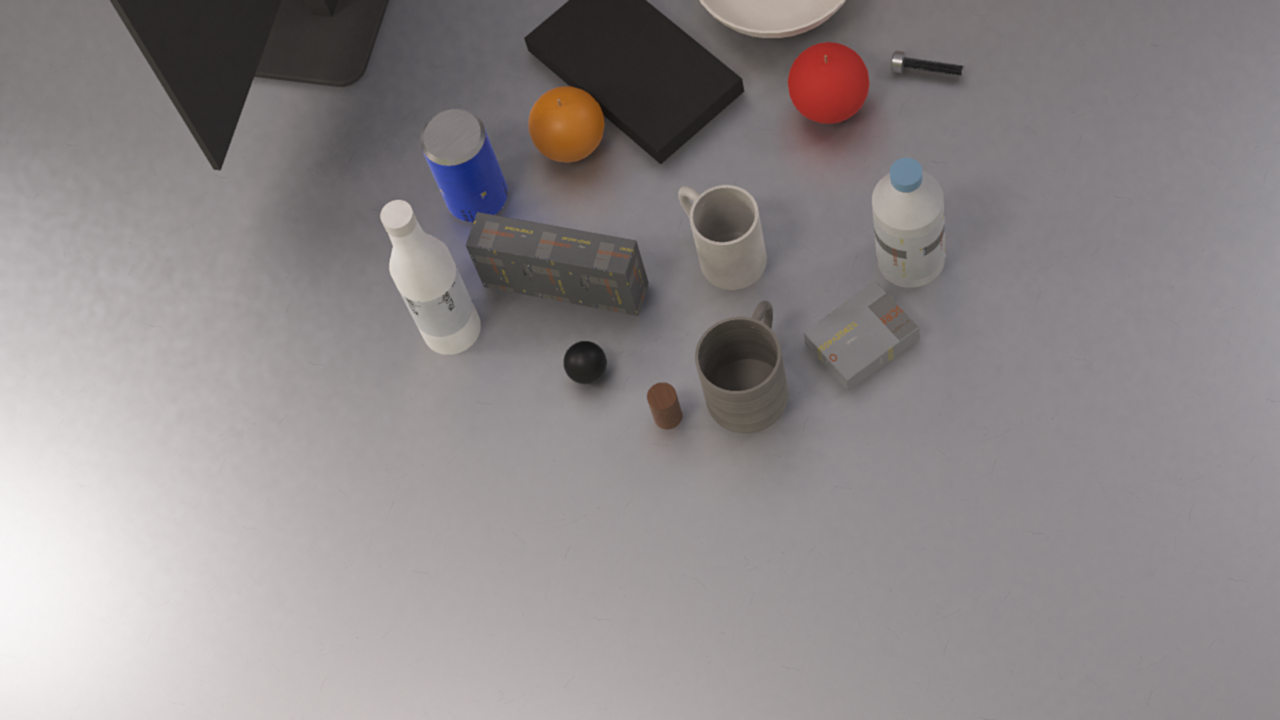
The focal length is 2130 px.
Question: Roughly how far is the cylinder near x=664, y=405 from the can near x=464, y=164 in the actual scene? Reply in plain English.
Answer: I'd say 32 cm.

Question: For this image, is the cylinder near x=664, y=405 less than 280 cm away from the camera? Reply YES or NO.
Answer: YES

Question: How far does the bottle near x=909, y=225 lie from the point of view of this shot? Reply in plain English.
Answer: Its depth is about 200 cm.

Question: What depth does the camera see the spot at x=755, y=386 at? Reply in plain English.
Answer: 208 cm, roughly.

